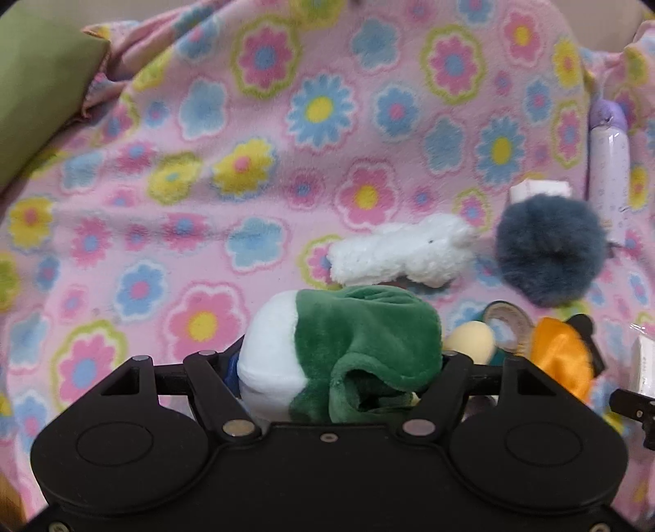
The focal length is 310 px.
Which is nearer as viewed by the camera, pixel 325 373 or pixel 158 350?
pixel 325 373

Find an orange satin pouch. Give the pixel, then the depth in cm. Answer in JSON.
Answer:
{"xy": [561, 360], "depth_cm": 13.2}

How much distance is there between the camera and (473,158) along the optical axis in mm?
270

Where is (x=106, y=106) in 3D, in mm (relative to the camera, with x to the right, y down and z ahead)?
(-267, -192, 252)

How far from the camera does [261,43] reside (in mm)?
218

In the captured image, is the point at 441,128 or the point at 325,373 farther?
the point at 441,128

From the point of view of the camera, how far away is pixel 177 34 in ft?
0.712

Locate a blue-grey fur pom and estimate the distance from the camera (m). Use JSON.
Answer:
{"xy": [549, 250], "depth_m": 0.196}

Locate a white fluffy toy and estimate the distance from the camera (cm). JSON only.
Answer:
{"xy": [405, 254], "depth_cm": 20.5}

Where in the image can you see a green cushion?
(37, 90)

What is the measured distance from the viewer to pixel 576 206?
175 millimetres

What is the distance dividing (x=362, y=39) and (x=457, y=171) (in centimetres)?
15.8

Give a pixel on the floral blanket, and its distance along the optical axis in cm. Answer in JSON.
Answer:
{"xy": [205, 184], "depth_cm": 24.6}

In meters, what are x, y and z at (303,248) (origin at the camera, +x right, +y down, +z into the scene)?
(-0.021, -0.015, 0.245)

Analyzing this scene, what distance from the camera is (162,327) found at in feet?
0.604

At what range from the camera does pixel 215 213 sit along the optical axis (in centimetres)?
24.5

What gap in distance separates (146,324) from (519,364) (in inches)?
8.48

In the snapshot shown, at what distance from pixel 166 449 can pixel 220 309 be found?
0.160m

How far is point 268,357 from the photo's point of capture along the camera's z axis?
10.1 centimetres

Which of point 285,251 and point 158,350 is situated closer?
point 158,350

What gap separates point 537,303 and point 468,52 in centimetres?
24.5

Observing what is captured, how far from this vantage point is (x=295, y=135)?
253 millimetres
